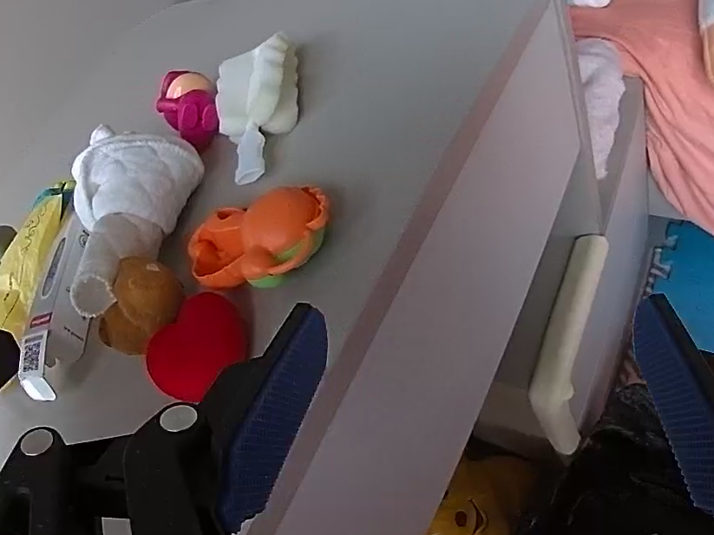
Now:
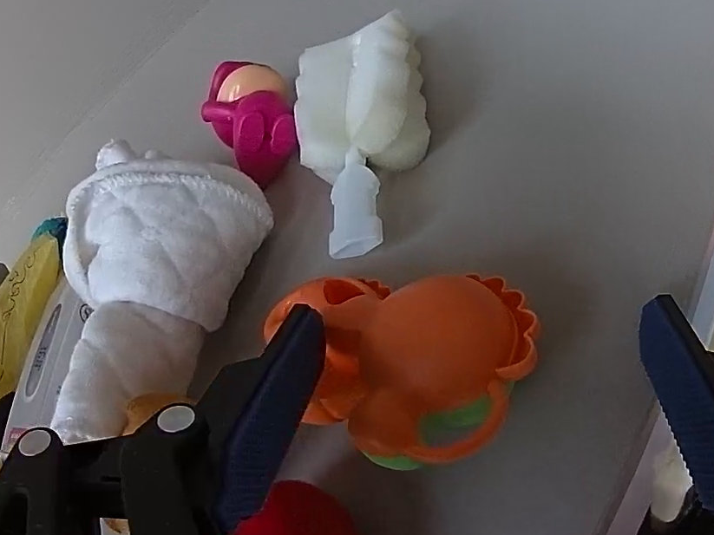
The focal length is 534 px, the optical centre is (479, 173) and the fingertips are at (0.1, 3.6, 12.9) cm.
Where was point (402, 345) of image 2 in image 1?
[258, 226]
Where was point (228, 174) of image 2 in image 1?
[176, 140]
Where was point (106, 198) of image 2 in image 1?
[103, 156]
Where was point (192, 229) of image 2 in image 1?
[155, 170]
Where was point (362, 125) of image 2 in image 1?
[251, 106]
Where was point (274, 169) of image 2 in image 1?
[205, 141]
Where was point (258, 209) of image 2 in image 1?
[194, 160]
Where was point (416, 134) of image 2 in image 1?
[289, 111]
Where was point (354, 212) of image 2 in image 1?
[250, 156]
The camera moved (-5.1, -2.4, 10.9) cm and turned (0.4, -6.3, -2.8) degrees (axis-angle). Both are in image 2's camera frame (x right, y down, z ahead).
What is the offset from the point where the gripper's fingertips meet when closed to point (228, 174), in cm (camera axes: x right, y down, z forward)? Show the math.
Same point in image 1: (176, 140)
Lens distortion: too large to triangulate
Depth by eye ≈ 16.1 cm
Right of the camera ≈ -8.2 cm
Down from the camera ≈ 0.0 cm
From the fingertips = (right, down, depth) − fingertips = (-8.2, 0.0, 16.1) − (0.1, 3.6, 12.9) = (-8.3, -3.6, 3.2) cm
Is that point where the fingertips would close? no
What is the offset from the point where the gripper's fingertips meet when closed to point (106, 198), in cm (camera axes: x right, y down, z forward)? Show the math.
Same point in image 1: (103, 156)
Lens distortion: too large to triangulate
Depth by eye ≈ 13.8 cm
Right of the camera ≈ -11.8 cm
Down from the camera ≈ 0.8 cm
From the fingertips = (right, down, depth) − fingertips = (-11.8, 0.8, 13.8) − (0.1, 3.6, 12.9) = (-11.9, -2.8, 0.9) cm
Is that point where the fingertips would close? no
